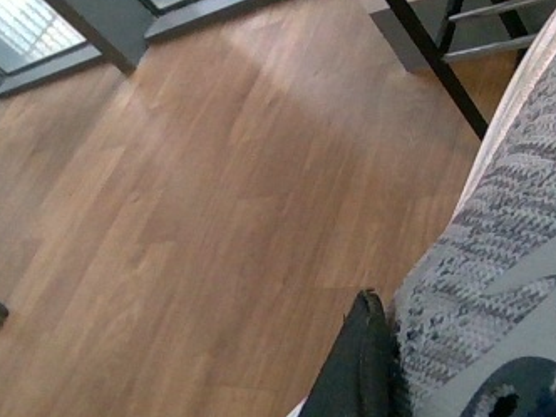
By how much does the camera's distance to point (392, 94) exceed its distance to point (474, 409)? Report lengths in cm. Just the number.
=> 107.8
Is point (171, 303) less than 90 centimetres out from the lens? Yes or no?
=> no
Which lies at the greater depth: point (488, 203) or point (226, 139)?
=> point (226, 139)
Report the depth value at point (540, 223). Report lengths in cm. Just the number.
=> 8.8
What's the camera's distance to point (392, 401)? Report lengths in cm. Just the number.
=> 8.4
